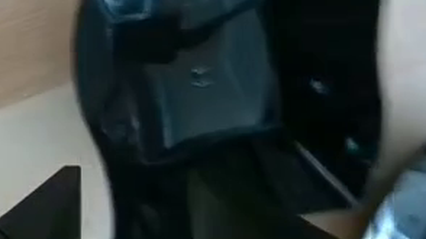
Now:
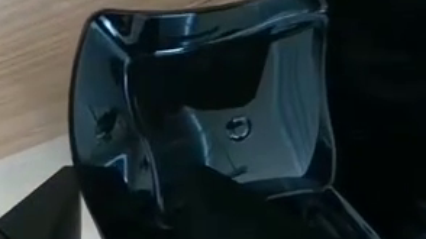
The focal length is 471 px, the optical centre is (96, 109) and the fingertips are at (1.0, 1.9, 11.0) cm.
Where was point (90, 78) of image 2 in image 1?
[89, 35]
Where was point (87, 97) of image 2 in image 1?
[87, 52]
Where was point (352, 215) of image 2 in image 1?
[298, 149]
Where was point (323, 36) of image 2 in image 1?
[265, 1]
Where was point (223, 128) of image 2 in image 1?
[191, 77]
